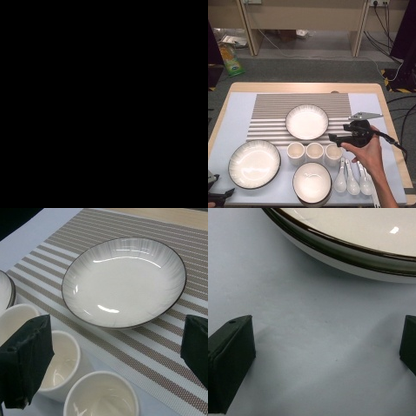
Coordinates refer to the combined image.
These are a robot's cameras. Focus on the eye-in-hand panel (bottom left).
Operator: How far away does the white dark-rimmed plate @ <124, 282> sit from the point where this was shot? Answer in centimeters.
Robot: Close to 31.1 centimeters.
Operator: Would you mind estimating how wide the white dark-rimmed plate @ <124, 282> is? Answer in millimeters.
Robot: Best guess: 179 millimeters.
